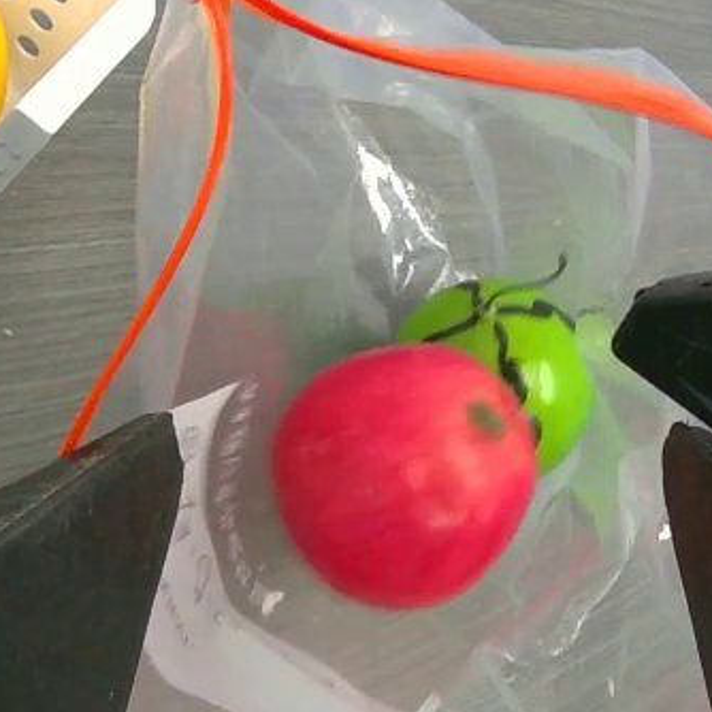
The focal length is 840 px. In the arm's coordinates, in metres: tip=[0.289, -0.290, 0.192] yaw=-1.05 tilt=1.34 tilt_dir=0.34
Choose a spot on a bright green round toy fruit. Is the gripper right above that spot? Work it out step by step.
Bright green round toy fruit: at (502, 322)
Going straight down, the gripper lands at: (106, 547)
Error right in the image ≈ 0.104 m
Error up in the image ≈ 0.082 m
Image right, in the arm's axes = (cos(yaw), sin(yaw)) = (cos(-1.05), sin(-1.05)) = (0.498, -0.867)
Image up, in the arm's axes = (-sin(yaw), cos(yaw)) = (0.867, 0.498)
Move = error right · image right + error up · image up = 0.104 · (0.498, -0.867) + 0.082 · (0.867, 0.498) = (0.123, -0.049) m
Goal = tip + move = (0.289, -0.290) + (0.123, -0.049) = (0.412, -0.339) m
Length of the move = √(0.123² + (-0.049)²) = 0.132 m
Lined up (within 0.02 m)? 0.132 ≥ 0.02, so no
